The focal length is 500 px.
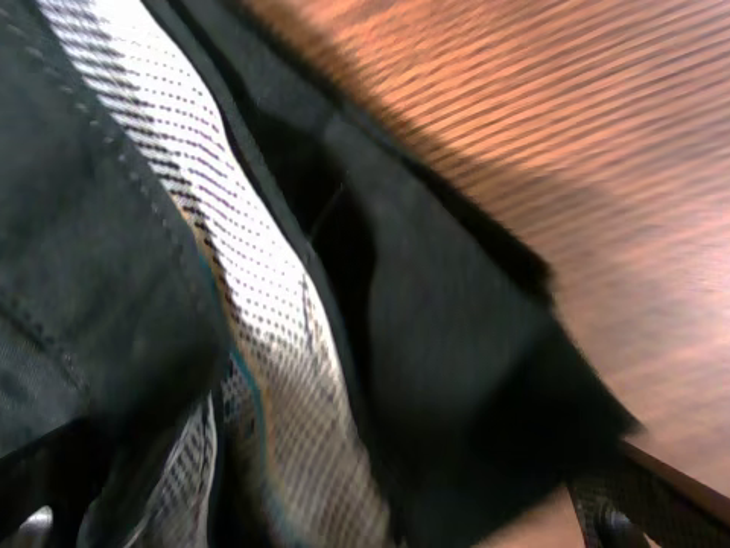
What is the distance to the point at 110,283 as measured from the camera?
97 mm

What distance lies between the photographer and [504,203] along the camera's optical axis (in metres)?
0.105

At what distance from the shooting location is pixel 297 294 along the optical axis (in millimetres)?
96

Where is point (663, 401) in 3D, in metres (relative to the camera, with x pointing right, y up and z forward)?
(0.069, -0.030, 0.118)

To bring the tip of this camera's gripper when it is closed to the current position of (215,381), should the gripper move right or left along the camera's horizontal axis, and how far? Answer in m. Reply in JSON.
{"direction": "left", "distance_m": 0.024}

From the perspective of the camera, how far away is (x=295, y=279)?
0.096 metres

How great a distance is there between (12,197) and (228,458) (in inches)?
2.73

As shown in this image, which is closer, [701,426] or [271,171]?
[271,171]

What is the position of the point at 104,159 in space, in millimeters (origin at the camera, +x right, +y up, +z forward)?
(-52, 23, 94)

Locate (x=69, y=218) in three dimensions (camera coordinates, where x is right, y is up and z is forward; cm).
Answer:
(-6.0, 1.1, 9.6)

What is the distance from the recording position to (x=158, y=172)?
9.4 centimetres

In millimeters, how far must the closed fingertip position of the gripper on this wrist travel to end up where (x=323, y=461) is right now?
8

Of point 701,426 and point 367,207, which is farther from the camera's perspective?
point 701,426

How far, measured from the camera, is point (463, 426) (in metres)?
0.103

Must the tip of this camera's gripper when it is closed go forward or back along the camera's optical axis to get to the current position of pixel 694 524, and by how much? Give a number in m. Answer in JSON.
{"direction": "back", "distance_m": 0.029}

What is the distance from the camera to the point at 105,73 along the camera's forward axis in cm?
8.9

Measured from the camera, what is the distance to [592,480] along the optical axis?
9.0 cm

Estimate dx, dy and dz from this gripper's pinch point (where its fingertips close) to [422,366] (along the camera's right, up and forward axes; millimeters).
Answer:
(18, 16, 5)

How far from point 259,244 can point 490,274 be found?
0.155ft

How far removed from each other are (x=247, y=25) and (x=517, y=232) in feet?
0.224

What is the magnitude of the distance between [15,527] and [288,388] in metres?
0.049

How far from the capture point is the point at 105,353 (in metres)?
0.098

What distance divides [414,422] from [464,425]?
1.0 centimetres

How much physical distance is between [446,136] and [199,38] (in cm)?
5.1

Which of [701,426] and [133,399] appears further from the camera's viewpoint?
[701,426]
